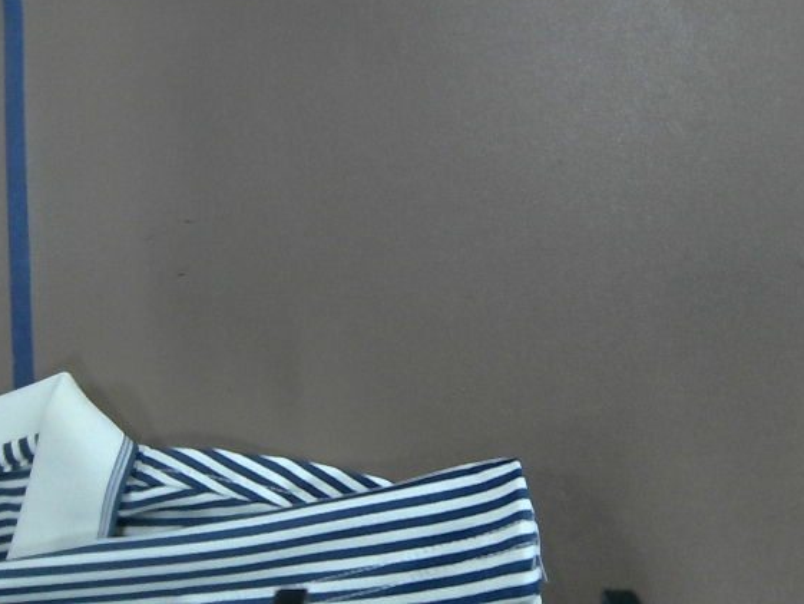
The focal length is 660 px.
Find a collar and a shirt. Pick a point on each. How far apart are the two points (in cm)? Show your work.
Collar: pixel (85, 456), depth ~ 24.9 cm
Shirt: pixel (59, 510), depth ~ 25.0 cm
Difference in the image plane ~ 2.3 cm
Depth difference = 25.0 - 24.9 = 0.1 cm
Distance = sqrt(difference in the image plane**2 + depth difference**2) = sqrt(2.3**2 + 0.1**2) = 2.3 cm
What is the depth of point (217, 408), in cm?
25.0
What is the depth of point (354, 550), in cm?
21.8
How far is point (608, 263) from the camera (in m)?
0.229
